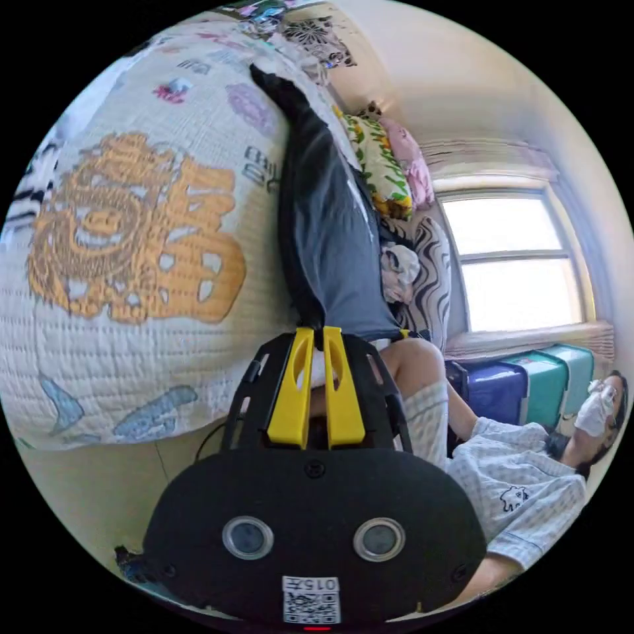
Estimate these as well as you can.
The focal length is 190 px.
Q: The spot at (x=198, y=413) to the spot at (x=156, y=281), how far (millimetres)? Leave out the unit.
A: 99
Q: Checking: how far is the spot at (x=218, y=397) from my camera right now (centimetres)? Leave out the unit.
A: 12.7
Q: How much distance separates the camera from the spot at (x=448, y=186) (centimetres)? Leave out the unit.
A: 139.1
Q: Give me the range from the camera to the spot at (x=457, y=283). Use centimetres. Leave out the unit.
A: 125.1
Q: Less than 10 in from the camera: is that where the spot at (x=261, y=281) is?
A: Yes
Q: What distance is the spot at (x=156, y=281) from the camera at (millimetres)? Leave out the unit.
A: 94
